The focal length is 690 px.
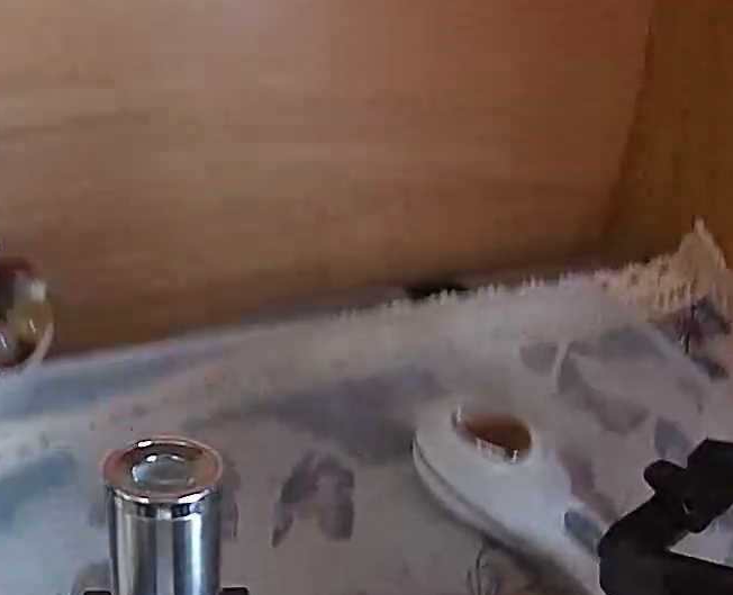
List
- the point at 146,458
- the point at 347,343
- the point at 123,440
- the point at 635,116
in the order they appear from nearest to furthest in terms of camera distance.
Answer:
the point at 146,458 < the point at 123,440 < the point at 347,343 < the point at 635,116

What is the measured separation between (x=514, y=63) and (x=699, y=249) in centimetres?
16.4

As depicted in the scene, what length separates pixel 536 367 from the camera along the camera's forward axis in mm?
350

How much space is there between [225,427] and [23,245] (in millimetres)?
130

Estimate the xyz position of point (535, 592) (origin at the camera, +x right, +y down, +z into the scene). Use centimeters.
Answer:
(6.6, 10.0, 22.8)

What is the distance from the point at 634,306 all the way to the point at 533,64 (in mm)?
156

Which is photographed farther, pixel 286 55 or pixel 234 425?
pixel 286 55

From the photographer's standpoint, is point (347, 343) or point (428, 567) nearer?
point (428, 567)

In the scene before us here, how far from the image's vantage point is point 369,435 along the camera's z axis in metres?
0.283

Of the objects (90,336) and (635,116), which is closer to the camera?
(90,336)

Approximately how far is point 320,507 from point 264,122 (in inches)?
7.43

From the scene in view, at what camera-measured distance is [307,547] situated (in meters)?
0.227

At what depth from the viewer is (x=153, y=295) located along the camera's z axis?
1.121ft

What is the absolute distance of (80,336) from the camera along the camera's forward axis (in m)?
0.326

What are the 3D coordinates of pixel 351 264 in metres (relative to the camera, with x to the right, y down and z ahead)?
(-0.008, -0.019, 0.403)

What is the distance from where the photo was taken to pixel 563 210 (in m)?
0.480

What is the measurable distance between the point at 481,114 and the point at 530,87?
4.1 centimetres

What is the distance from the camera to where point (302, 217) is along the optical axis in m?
0.371

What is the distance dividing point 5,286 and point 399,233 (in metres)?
0.232

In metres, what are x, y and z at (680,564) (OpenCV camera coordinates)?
(0.079, 0.057, 0.145)

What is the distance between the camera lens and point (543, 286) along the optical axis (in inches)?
15.25

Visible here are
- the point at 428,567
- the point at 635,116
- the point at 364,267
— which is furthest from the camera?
the point at 635,116

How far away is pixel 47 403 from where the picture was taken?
226 mm
